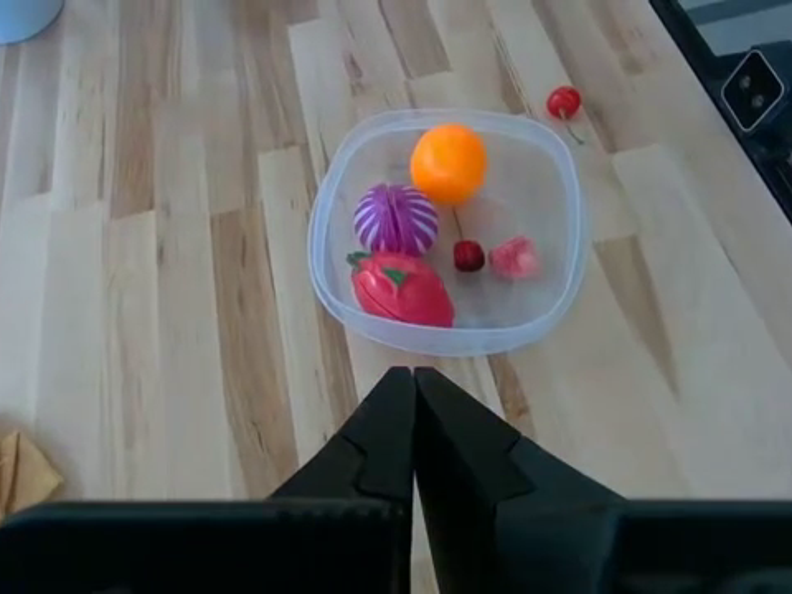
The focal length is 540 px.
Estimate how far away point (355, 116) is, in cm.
44.1
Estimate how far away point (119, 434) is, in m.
0.354
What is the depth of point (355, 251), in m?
0.387
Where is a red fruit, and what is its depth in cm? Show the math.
Location: (398, 289)
Opposite edges: (353, 280), (448, 295)
Apparent size = √((448 - 353)² + (295 - 280)²) = 96 px
Physical size ≈ 6.1 cm
Distance from the camera = focal length × physical size / apparent size = 540 × 6.1 / 96 = 34.3 cm
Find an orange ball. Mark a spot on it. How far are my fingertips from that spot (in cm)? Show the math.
Where the fingertips would meet: pixel (421, 394), depth ≈ 11.0 cm
Orange ball: pixel (451, 164), depth ≈ 35.8 cm
Ahead = object depth - fingertip depth = 35.8 - 11.0 = 24.8 cm
Right of the fingertips ≈ 4.3 cm
Down from the fingertips ≈ -11.1 cm
Straight-line distance = √(ahead² + right² + down²) = √(24.8² + 4.3² + (-11.1)²) = 27.5 cm
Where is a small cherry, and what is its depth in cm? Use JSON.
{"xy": [563, 99], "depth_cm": 40.7}
